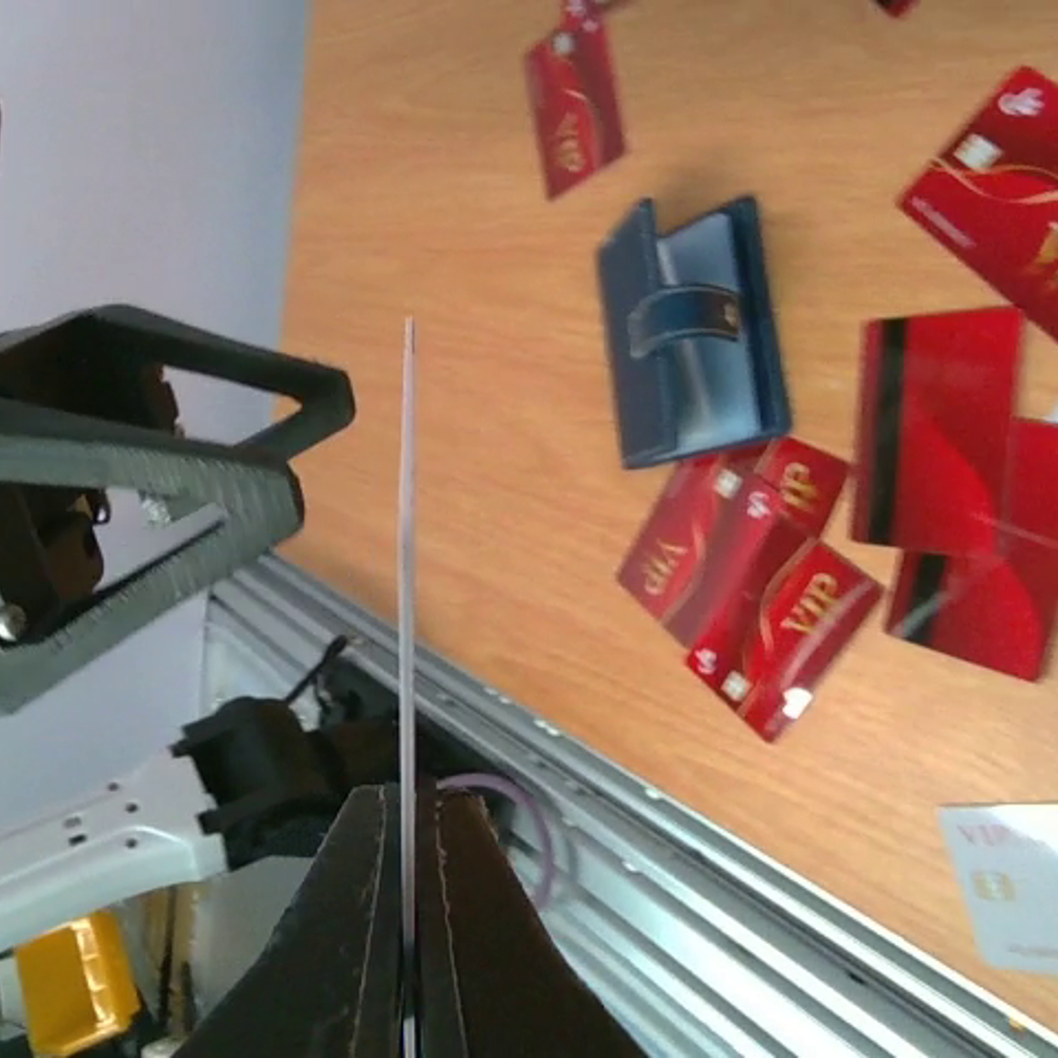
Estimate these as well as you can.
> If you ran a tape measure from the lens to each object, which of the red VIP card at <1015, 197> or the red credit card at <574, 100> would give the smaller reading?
The red VIP card
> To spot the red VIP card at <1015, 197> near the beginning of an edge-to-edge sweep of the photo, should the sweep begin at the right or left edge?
Right
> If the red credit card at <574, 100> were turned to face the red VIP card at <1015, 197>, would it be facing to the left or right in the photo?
Right
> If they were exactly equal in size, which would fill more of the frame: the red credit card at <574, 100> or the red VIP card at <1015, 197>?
The red VIP card
